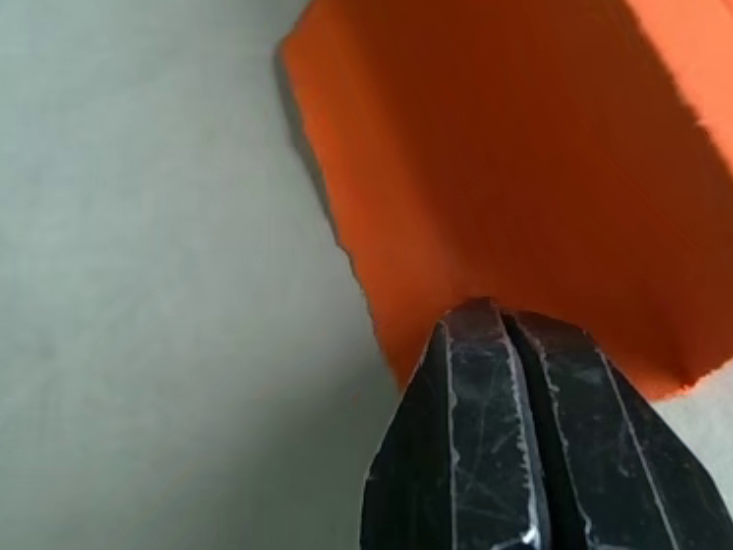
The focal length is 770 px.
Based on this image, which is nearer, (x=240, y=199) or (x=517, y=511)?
(x=517, y=511)

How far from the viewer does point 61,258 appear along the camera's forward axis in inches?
4.73

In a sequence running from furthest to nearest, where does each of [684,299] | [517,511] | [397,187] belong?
[397,187]
[684,299]
[517,511]

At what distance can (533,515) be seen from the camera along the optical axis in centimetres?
6.0

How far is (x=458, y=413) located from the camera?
69 mm

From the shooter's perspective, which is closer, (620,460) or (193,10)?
(620,460)

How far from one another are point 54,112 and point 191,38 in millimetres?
25

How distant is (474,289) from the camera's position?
0.106 metres

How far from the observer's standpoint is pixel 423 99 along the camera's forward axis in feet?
0.391

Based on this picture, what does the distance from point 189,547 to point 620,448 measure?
61 millimetres

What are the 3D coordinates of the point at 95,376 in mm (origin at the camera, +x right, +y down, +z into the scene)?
(-38, 14, 113)

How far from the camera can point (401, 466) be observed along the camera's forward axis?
67mm

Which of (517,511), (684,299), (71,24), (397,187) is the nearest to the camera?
(517,511)

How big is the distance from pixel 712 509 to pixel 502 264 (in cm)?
5.1

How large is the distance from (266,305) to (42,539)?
41 millimetres

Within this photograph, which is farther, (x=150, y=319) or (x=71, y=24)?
(x=71, y=24)

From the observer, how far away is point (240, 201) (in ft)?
0.392

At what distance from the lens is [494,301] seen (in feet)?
0.335

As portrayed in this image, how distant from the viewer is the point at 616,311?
0.330 ft

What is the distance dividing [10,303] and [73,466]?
2.7 centimetres

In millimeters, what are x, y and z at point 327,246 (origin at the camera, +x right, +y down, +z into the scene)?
(-6, -4, 114)

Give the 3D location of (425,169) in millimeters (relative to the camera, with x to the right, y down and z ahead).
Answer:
(9, -16, 114)

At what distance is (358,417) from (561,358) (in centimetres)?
3.5
